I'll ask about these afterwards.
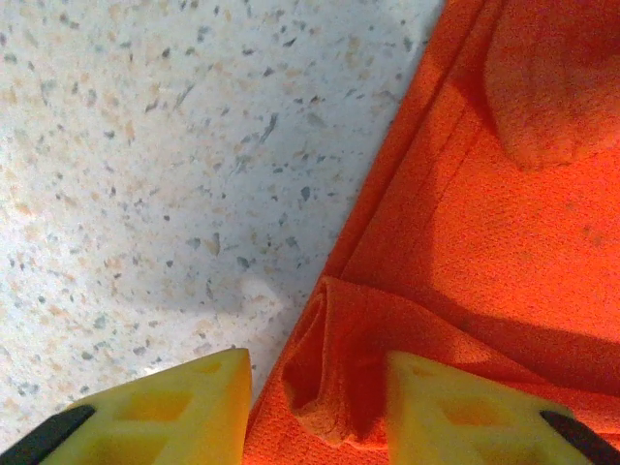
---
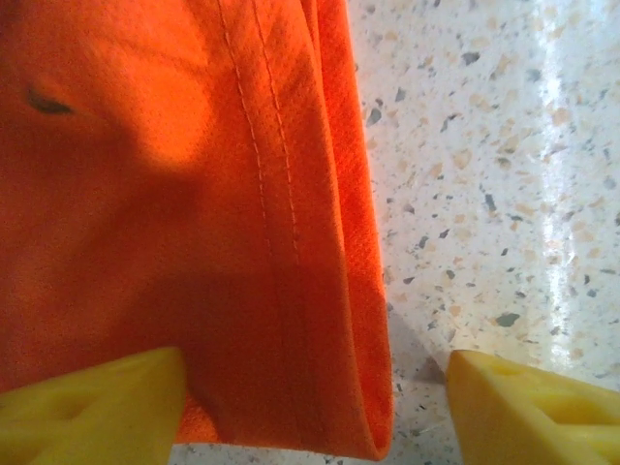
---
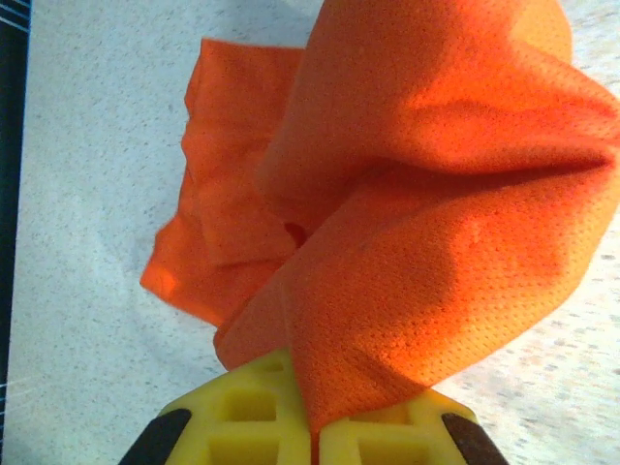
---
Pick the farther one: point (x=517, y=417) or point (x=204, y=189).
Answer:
Point (x=204, y=189)
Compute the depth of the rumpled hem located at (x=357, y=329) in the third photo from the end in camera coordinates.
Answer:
95 millimetres
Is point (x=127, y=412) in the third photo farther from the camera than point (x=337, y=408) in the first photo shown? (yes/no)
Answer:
Yes
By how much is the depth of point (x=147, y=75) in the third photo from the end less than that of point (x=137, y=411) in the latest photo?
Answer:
276 millimetres
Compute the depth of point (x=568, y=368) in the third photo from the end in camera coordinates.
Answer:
105 millimetres
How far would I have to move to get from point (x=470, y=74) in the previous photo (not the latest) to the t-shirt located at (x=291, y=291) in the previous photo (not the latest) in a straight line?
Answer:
63 millimetres
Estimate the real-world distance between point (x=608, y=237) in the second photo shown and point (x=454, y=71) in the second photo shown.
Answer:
51 millimetres
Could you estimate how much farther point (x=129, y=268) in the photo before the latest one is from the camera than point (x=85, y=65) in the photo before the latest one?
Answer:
26 millimetres
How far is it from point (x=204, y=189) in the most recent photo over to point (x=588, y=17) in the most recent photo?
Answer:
284 millimetres
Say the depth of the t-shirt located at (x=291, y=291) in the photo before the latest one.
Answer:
81 millimetres
